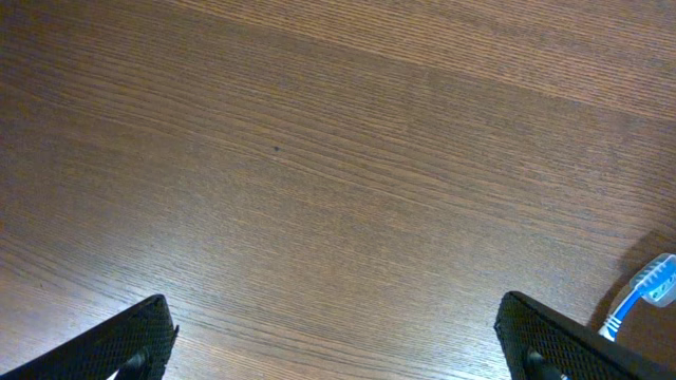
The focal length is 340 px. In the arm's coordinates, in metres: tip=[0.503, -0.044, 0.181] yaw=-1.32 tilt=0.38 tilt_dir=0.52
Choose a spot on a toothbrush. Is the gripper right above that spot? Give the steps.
Toothbrush: at (653, 281)
Going straight down, the gripper lands at: (362, 211)
Error right in the image ≈ 0.216 m
Error up in the image ≈ -0.045 m
Image right, in the arm's axes = (cos(yaw), sin(yaw)) = (cos(-1.32), sin(-1.32)) = (0.248, -0.969)
Image up, in the arm's axes = (-sin(yaw), cos(yaw)) = (0.969, 0.248)
Move = error right · image right + error up · image up = 0.216 · (0.248, -0.969) + (-0.045) · (0.969, 0.248) = (0.010, -0.220) m
New position = tip + move = (0.503, -0.044) + (0.010, -0.220) = (0.513, -0.264) m
Length of the move = √(0.010² + (-0.220)²) = 0.220 m
Lined up (within 0.02 m)? 0.220 ≥ 0.02, so no
